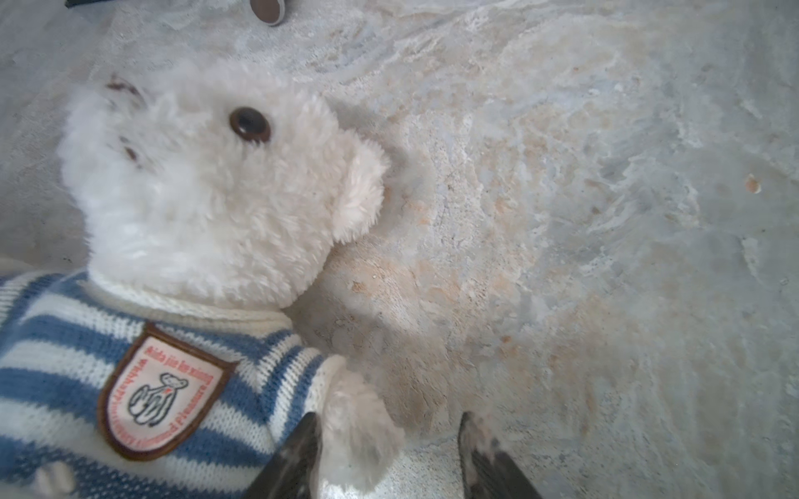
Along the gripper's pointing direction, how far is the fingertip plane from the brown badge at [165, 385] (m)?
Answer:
about 0.009 metres
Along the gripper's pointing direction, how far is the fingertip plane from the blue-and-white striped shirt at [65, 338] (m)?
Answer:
about 0.016 metres
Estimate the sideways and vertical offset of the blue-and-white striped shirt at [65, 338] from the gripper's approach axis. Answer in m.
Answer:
left: 0.110 metres and up: 0.024 metres
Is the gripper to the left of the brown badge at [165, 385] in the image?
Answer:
no
